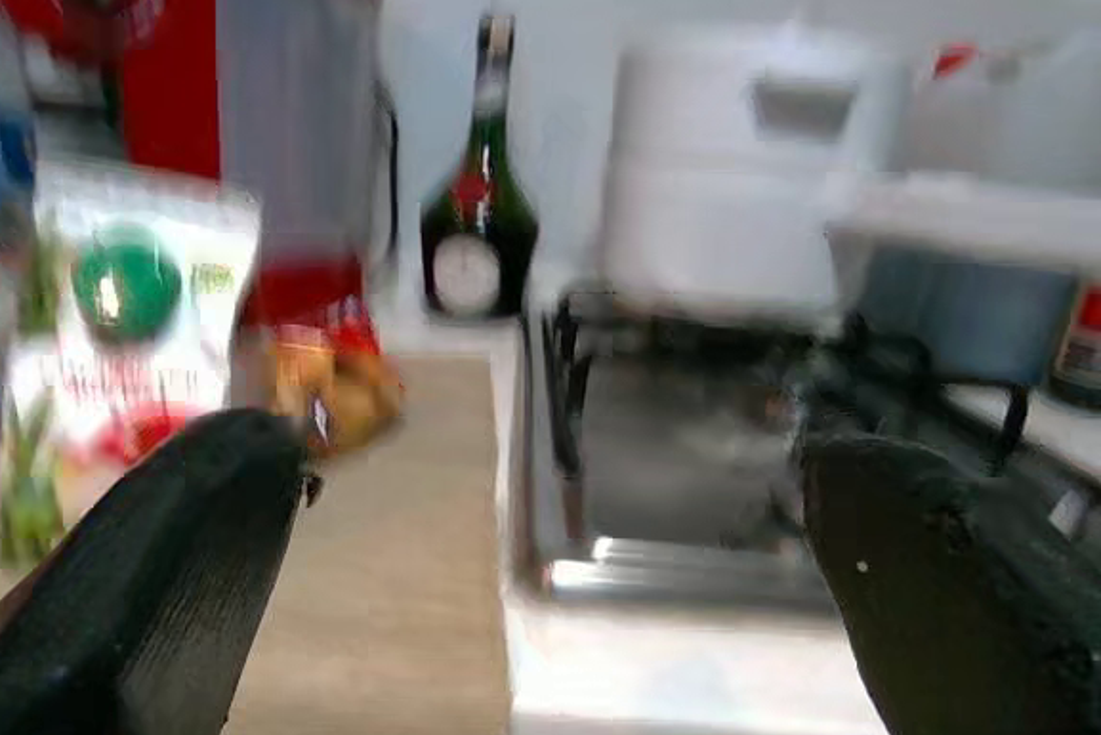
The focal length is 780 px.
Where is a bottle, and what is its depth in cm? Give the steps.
Location: (479, 228)
Endpoints: (479, 27), (479, 317)
Size in pixels = 317 − 27 = 290 px
Real size ≈ 22.6 cm
Distance from the camera = focal length × real size / size in pixels = 780 × 22.6 / 290 = 60.8 cm
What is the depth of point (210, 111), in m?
0.494
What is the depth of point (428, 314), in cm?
66.0
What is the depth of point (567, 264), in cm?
73.0
